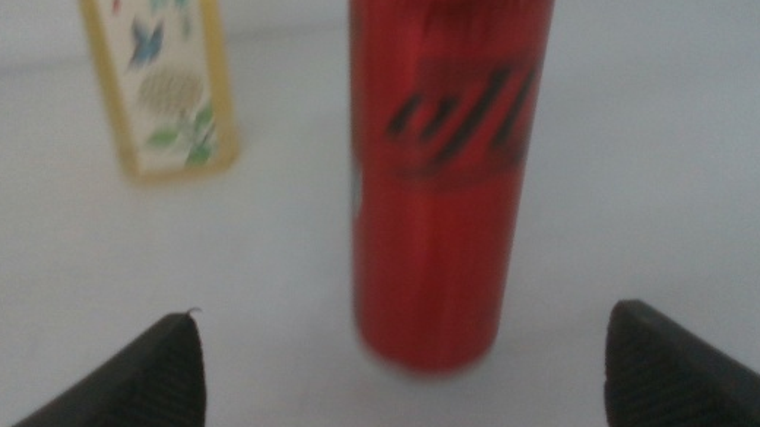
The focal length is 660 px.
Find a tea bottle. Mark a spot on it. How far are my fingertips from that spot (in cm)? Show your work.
Where the fingertips would meet: pixel (402, 359), depth: about 11.9 cm
Tea bottle: pixel (162, 48), depth: about 29.9 cm
Ahead = object depth - fingertip depth = 29.9 - 11.9 = 18.0 cm
Right of the fingertips: about -10.2 cm
Down from the fingertips: about -9.3 cm
Total distance = sqrt(ahead^2 + right^2 + down^2) = sqrt(18.0^2 + (-10.2)^2 + (-9.3)^2) = 22.7 cm
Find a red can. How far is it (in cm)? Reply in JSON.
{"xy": [452, 144], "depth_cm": 17.9}
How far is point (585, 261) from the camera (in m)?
0.289
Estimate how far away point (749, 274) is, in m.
0.282
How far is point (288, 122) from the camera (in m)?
0.387
